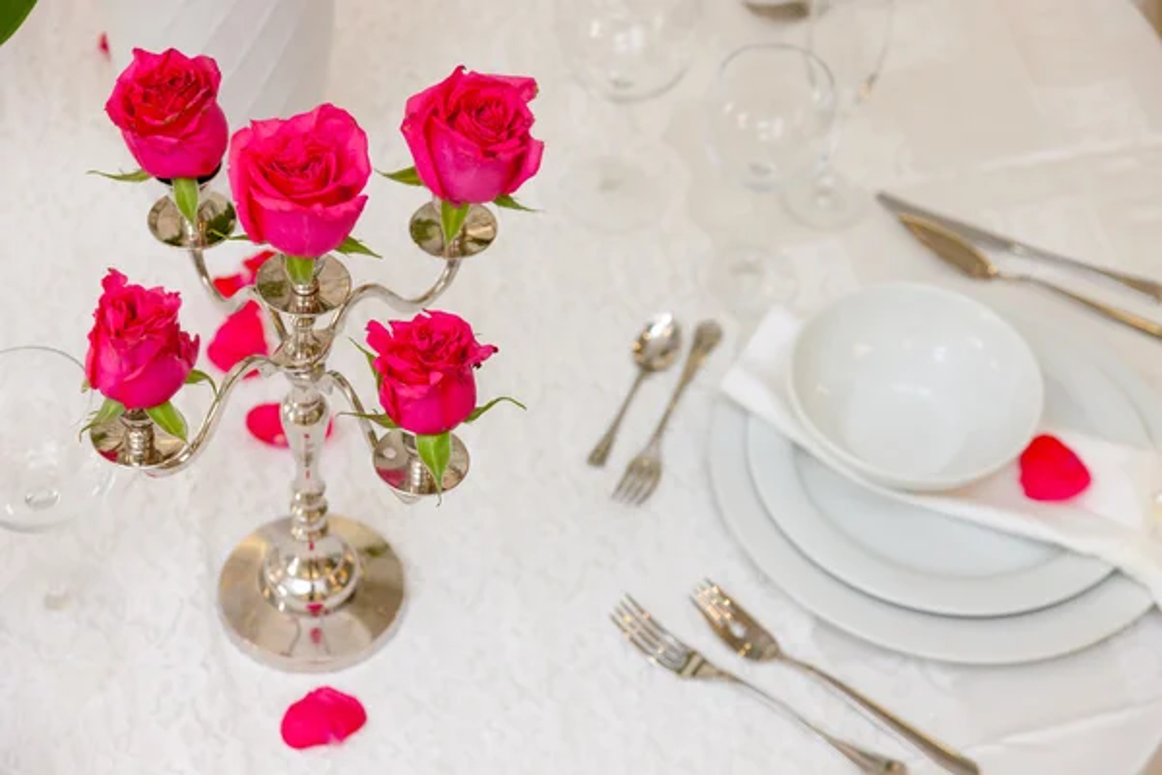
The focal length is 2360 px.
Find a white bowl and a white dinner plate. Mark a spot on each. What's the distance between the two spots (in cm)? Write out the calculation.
White bowl: at (915, 386), depth ≈ 140.1 cm
White dinner plate: at (891, 619), depth ≈ 128.7 cm
Gap in the image plane ≈ 13.0 cm
Depth gap = 140.1 - 128.7 = 11.4 cm
Total distance = sqrt(gap in the image plane^2 + depth gap^2) = sqrt(13.0^2 + 11.4^2) = 17.3 cm
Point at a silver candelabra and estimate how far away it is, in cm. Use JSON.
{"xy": [308, 547], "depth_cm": 129.1}
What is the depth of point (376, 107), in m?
1.585
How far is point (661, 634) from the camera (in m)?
1.290
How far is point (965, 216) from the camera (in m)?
1.527
